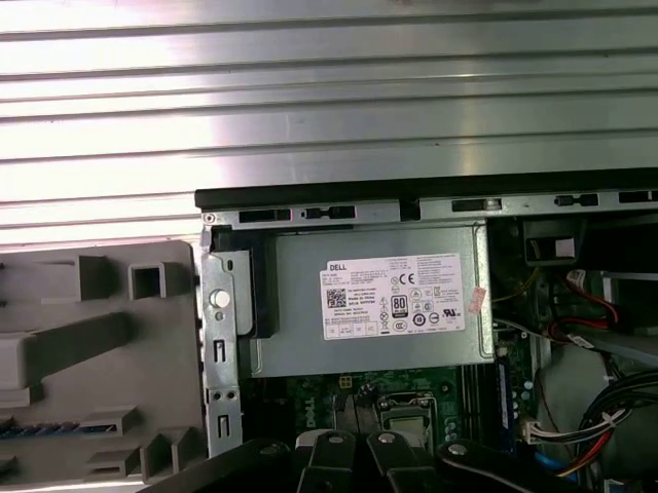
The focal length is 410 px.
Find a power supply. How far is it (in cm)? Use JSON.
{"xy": [370, 309], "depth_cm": 22.1}
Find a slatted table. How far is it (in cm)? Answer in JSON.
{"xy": [309, 103], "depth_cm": 38.3}
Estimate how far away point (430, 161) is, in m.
0.384
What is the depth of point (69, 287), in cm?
36.7
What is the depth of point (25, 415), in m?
0.363
